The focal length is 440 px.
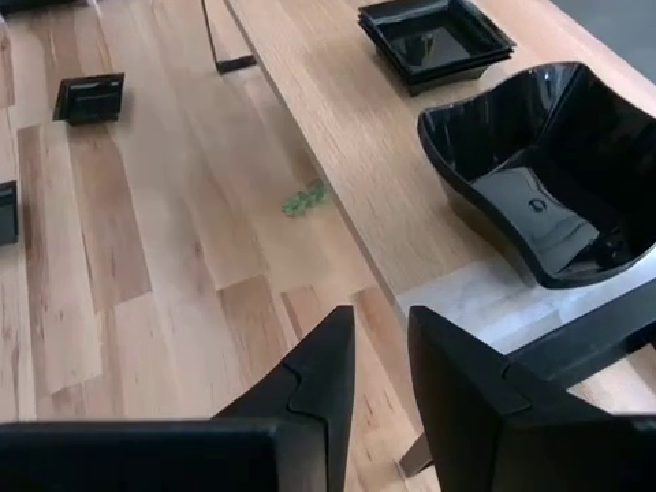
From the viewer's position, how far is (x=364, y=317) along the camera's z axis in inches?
12.77

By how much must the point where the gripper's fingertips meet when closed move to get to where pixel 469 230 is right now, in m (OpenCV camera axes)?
(0.046, -0.025, 0.078)

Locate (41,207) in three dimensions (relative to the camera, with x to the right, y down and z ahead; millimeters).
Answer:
(-244, -33, 382)

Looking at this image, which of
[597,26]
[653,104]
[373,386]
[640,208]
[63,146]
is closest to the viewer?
[640,208]

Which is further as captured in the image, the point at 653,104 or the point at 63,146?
the point at 63,146

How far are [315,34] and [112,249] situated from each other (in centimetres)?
22.9

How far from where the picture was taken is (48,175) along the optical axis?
401mm

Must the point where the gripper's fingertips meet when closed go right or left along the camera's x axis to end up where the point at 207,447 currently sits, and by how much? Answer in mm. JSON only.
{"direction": "left", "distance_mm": 24}

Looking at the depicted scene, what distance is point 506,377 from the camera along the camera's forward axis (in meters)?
0.067

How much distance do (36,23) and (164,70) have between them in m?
0.191

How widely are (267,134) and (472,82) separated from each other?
0.233 metres

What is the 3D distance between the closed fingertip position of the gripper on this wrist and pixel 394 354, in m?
0.212

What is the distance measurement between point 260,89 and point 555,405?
45.4 cm

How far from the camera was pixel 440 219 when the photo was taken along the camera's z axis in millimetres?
190

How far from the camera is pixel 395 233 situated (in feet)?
0.613

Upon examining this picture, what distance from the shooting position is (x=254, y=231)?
0.366 m

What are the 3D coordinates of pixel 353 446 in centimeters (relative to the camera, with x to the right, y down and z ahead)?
(1.6, 12.7, 28.0)

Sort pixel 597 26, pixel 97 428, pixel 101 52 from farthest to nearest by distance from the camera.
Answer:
pixel 597 26, pixel 101 52, pixel 97 428

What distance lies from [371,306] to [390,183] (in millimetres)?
147

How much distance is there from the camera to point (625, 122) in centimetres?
17.2

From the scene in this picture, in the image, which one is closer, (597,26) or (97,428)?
(97,428)

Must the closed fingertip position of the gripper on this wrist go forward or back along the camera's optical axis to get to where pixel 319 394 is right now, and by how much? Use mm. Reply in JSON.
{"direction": "back", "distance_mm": 45}

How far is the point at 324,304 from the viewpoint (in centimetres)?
33.1

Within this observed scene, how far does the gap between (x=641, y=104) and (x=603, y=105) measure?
7.8 cm

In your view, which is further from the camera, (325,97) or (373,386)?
(373,386)

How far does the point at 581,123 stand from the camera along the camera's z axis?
0.605ft

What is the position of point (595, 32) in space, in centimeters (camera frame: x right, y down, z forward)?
(122.8, -98.3, 197.4)
